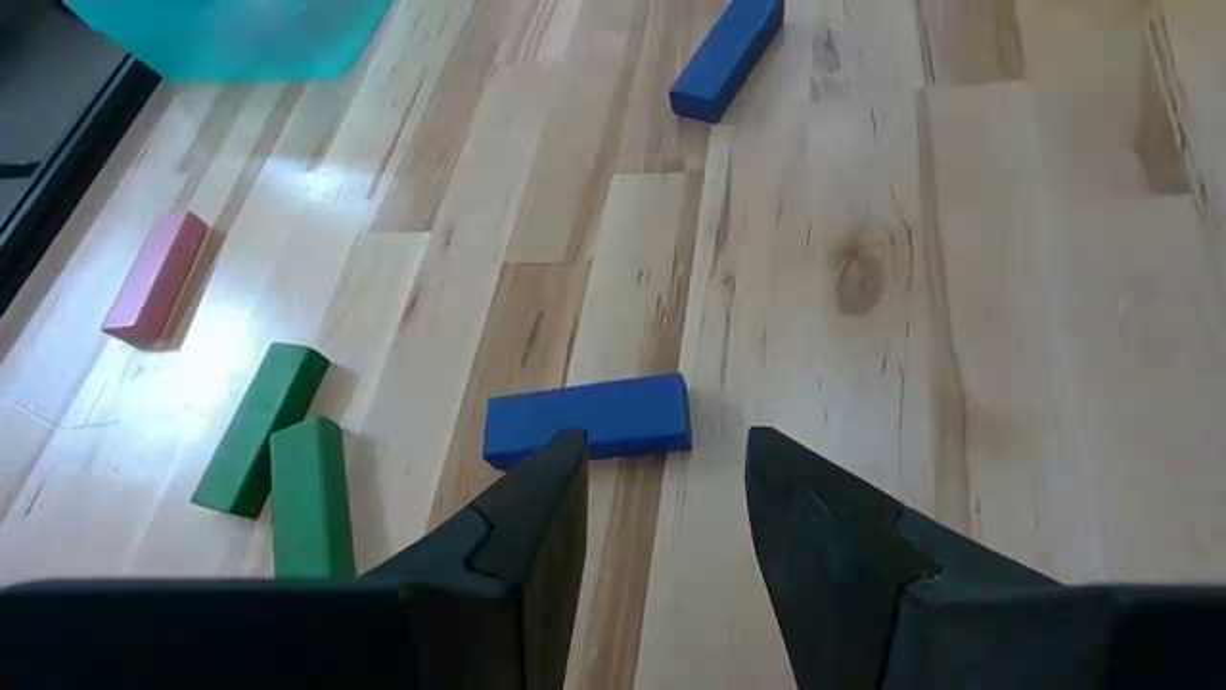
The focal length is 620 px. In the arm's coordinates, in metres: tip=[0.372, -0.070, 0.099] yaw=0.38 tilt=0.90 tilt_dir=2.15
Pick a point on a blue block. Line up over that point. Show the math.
Blue block: at (633, 413)
Spot straight below the gripper: (733, 573)
Error right in the image ≈ -0.029 m
Error up in the image ≈ 0.052 m
Image right, in the arm's axes = (cos(yaw), sin(yaw)) = (cos(0.38), sin(0.38)) = (0.929, 0.371)
Image up, in the arm's axes = (-sin(yaw), cos(yaw)) = (-0.371, 0.929)
Move = error right * image right + error up * image up = -0.029 * (0.929, 0.371) + 0.052 * (-0.371, 0.929) = (-0.046, 0.038) m
Target = tip + move = (0.372, -0.070) + (-0.046, 0.038) = (0.326, -0.032) m
Distance to move = sqrt((-0.046)^2 + 0.038^2) = 0.060 m
Lined up already (within 0.02 m)? 0.060 >= 0.02, so no
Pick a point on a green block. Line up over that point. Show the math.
Green block: at (236, 482)
Spot straight below the gripper: (733, 573)
Error right in the image ≈ -0.192 m
Error up in the image ≈ 0.041 m
Image right, in the arm's axes = (cos(yaw), sin(yaw)) = (cos(0.38), sin(0.38)) = (0.929, 0.371)
Image up, in the arm's axes = (-sin(yaw), cos(yaw)) = (-0.371, 0.929)
Move = error right * image right + error up * image up = -0.192 * (0.929, 0.371) + 0.041 * (-0.371, 0.929) = (-0.194, -0.033) m
Target = tip + move = (0.372, -0.070) + (-0.194, -0.033) = (0.178, -0.103) m
Distance to move = sqrt((-0.194)^2 + (-0.033)^2) = 0.197 m
Lined up already (within 0.02 m)? 0.197 >= 0.02, so no
